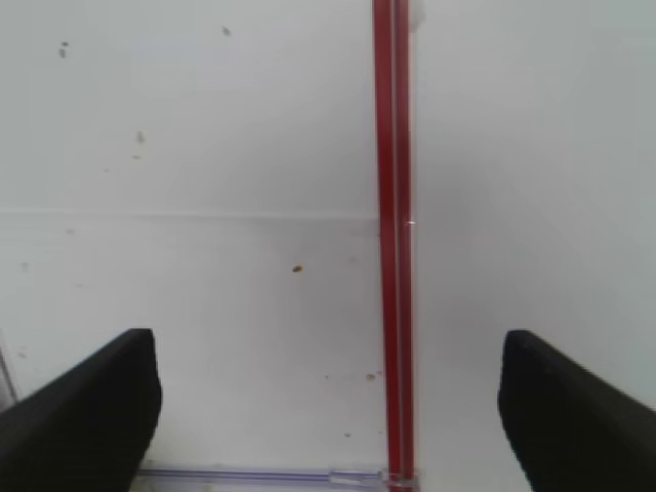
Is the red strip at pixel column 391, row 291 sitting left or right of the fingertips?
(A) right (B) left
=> A
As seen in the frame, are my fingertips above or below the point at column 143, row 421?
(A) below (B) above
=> B
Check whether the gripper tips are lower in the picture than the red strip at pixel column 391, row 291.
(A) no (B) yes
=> B
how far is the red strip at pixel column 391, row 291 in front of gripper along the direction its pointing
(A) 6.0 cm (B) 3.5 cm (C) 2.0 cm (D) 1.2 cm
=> A
